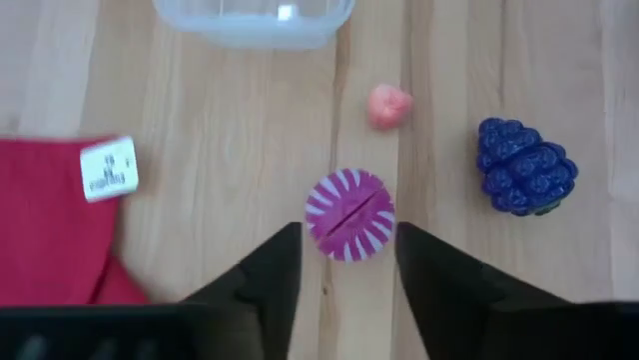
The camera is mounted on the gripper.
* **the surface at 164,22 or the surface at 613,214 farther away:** the surface at 164,22
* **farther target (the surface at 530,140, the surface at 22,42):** the surface at 22,42
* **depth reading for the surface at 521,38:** 0.230 meters
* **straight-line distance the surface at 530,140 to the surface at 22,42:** 0.364 meters
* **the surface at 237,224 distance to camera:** 0.222 meters
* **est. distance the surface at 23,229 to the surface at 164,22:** 0.178 meters
